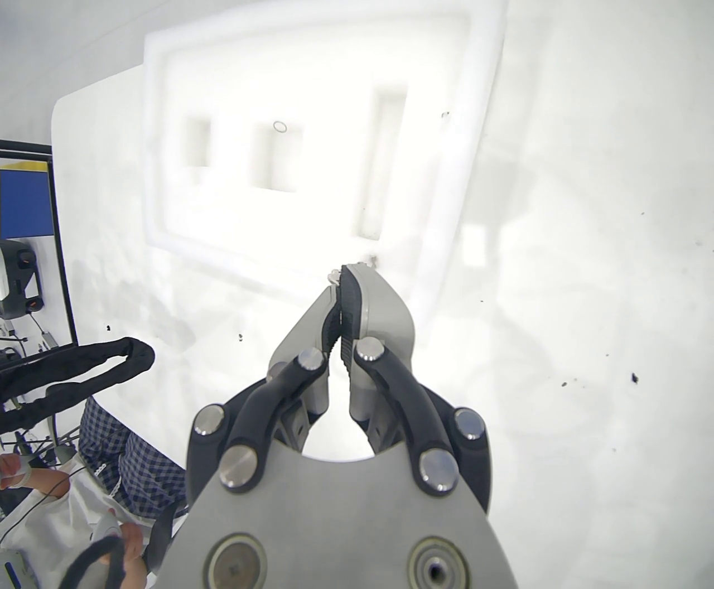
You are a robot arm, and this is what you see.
Q: Identify whichever of the point at [373, 396] and the point at [585, 55] lies farther from the camera.
A: When the point at [373, 396] and the point at [585, 55] are compared by camera distance, the farther is the point at [585, 55].
Q: Is the separation between the point at [584, 379] and the camera under 0.4 m? True or false?
A: true
Q: How far is it from the point at [585, 55] over to the point at [335, 334]? Measure in m.
A: The distance from the point at [585, 55] to the point at [335, 334] is 0.222 m.
Q: What distance is the point at [100, 60] from the camera at? Measure in m.
A: The picture puts the point at [100, 60] at a depth of 1.257 m.
Q: the point at [352, 122] further from lens than the point at [82, 304]
True or false?
A: false
Q: dist the point at [373, 396] to the point at [352, 122]? Measure in m.
A: Measured point to point, the point at [373, 396] and the point at [352, 122] are 0.182 m apart.
Q: Tell me the distance between the camera and the point at [335, 334]. Measure in m.
A: The point at [335, 334] appears at a camera distance of 0.117 m.
